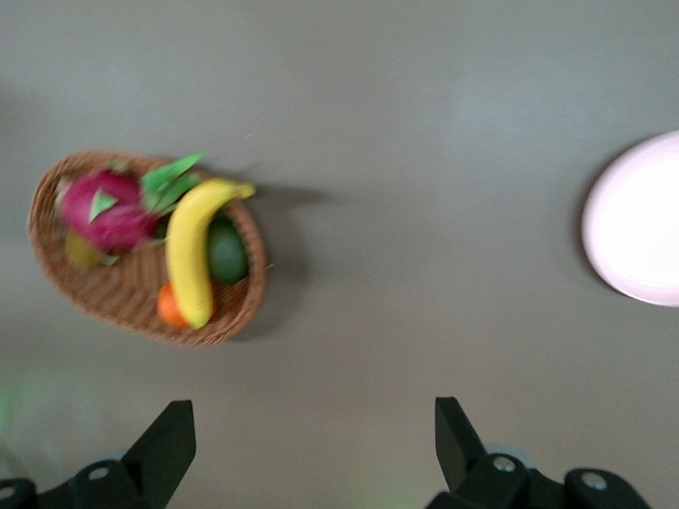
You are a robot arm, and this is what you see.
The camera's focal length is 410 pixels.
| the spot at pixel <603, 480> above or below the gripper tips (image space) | below |
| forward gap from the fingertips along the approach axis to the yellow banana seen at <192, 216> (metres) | 0.316 |
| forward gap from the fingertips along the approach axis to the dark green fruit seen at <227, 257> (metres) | 0.350 |
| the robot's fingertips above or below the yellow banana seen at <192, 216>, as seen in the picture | below |
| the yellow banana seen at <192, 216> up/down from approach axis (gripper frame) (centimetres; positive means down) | -6.9 |
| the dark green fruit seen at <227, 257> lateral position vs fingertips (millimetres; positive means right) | -128 |
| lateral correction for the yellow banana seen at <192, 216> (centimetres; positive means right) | -15.7 |
